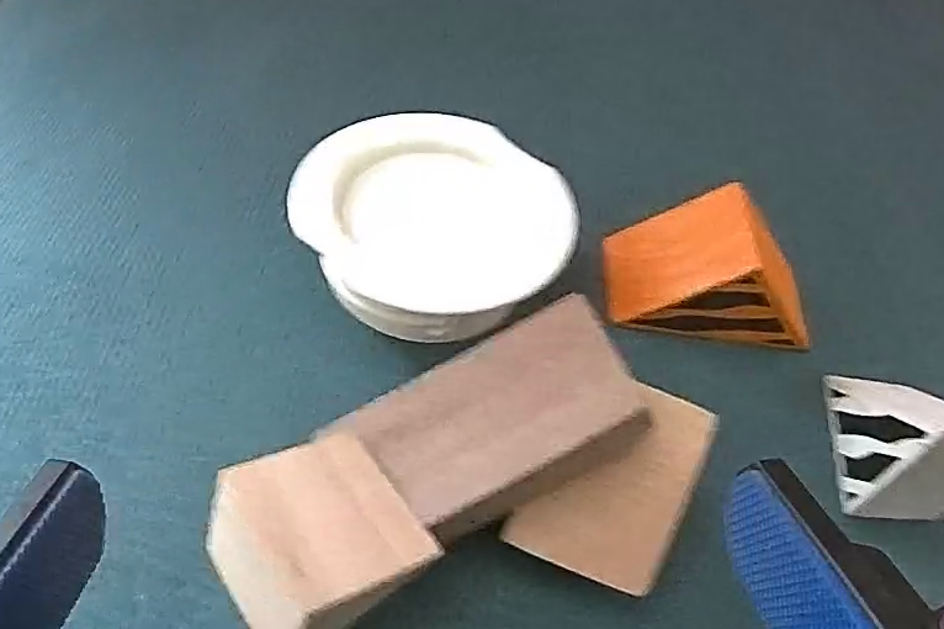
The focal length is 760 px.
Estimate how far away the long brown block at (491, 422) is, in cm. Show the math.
True span ≈ 3.0 cm
Opposite edges: (456, 357), (532, 496)
Apparent span = sqrt((532 - 456)^2 + (496 - 357)^2) = 158 px
Depth = focal length * true span / apparent span = 760 * 3.0 / 158 = 14.4 cm
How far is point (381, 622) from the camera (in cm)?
13.1
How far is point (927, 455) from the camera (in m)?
0.129
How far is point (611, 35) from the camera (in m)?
0.286
